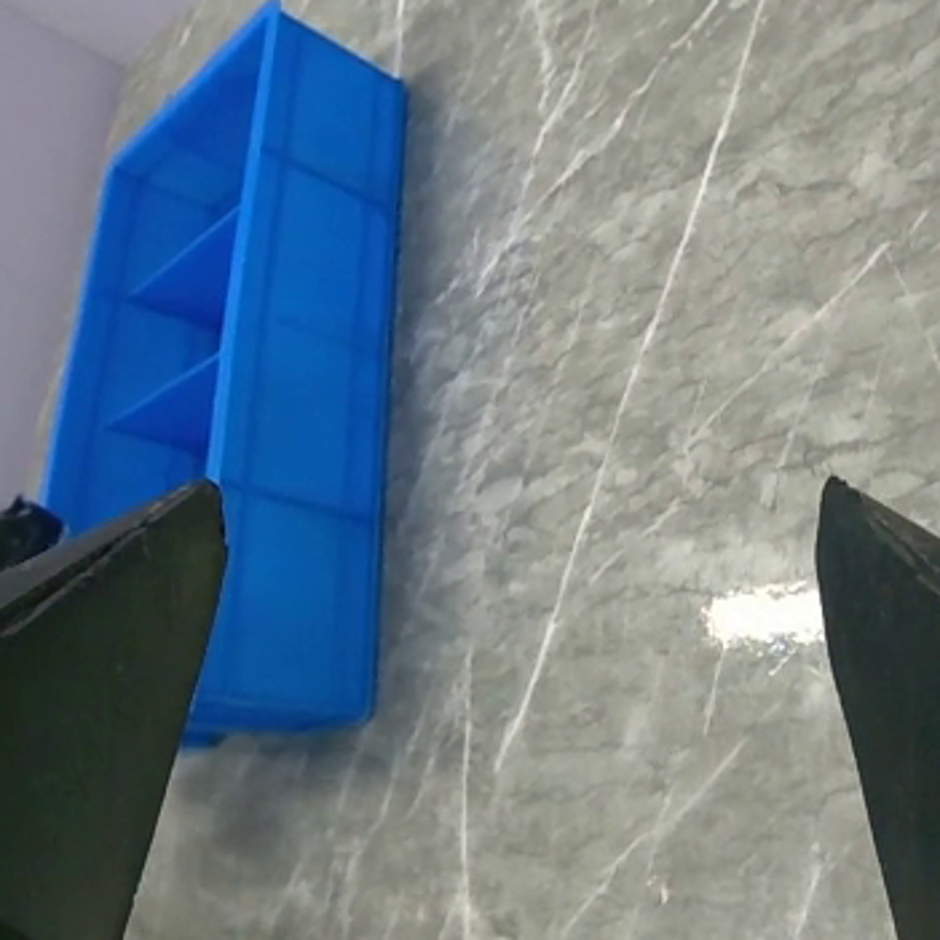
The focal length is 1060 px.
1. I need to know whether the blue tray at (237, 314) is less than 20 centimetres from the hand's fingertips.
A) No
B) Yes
A
